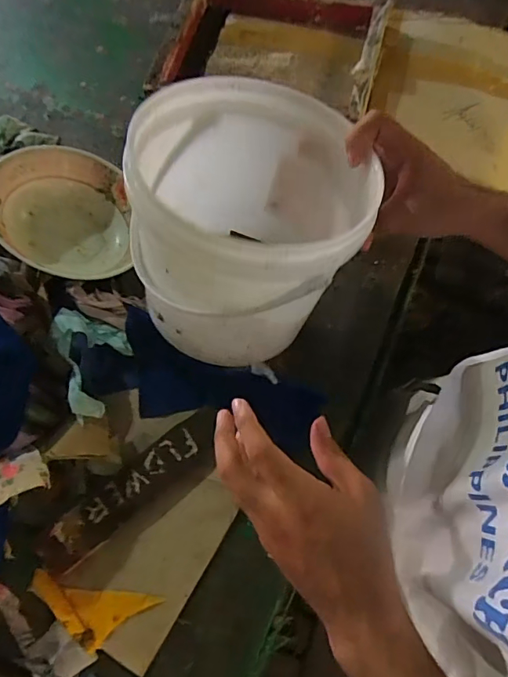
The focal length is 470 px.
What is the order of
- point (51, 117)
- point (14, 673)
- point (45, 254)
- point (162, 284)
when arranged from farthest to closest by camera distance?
point (51, 117), point (45, 254), point (14, 673), point (162, 284)

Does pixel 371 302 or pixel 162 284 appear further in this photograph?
pixel 371 302

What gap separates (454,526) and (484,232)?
254 mm

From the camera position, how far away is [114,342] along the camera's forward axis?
1.873 feet

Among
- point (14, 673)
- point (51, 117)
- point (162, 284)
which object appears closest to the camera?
point (162, 284)

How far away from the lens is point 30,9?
79.4 centimetres

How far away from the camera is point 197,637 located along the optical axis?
0.489 meters

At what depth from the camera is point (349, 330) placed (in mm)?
599

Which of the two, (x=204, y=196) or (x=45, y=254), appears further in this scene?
(x=45, y=254)

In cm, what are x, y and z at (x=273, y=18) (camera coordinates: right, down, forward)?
(3.3, -53.3, 78.8)

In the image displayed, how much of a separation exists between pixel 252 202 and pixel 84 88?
42.6cm

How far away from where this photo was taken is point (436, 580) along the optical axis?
36.4 cm

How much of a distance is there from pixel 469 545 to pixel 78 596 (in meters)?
0.389

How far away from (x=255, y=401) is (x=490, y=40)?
2.359 ft

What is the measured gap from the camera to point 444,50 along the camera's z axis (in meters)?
0.770

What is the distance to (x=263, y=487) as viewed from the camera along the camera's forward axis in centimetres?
33.5

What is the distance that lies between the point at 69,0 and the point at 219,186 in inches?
22.62

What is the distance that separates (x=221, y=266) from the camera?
0.330m

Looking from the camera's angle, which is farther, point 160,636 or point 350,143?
point 160,636

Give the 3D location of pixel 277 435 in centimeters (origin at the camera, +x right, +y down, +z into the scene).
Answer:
(2.9, 11.6, 56.9)

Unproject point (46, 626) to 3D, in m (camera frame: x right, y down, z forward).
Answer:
(-0.218, 0.303, 0.497)

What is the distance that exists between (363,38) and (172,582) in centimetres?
84.7

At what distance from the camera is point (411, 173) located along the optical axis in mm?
397
